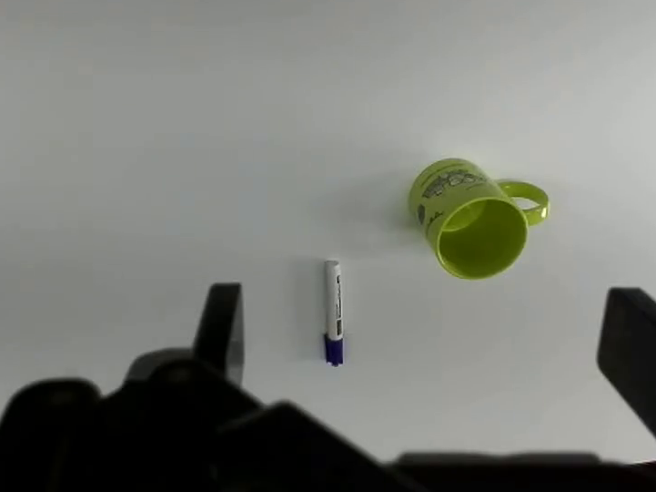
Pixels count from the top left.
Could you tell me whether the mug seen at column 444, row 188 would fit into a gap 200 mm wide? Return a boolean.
True
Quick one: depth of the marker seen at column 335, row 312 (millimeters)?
Approximately 723 mm.
